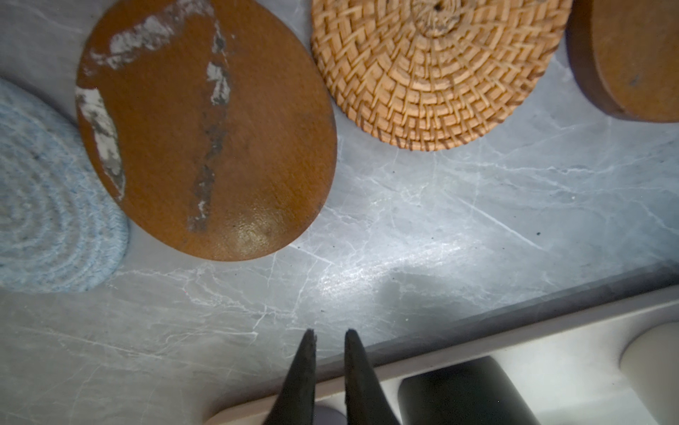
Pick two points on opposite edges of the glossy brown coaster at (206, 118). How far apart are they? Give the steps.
Real size ≈ 10.7 cm
Edge pixels: (80, 130), (335, 130)
Size in the image = 335 - 80 = 255 px
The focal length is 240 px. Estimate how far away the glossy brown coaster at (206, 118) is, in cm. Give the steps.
Depth = focal length × real size / size in the image = 240 × 10.7 / 255 = 10.1 cm
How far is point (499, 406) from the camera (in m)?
0.14
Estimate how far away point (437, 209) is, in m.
0.13
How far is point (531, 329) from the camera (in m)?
0.15
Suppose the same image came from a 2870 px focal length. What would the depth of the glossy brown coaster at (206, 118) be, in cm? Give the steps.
Depth = focal length × real size / size in the image = 2870 × 10.7 / 255 = 120.4 cm
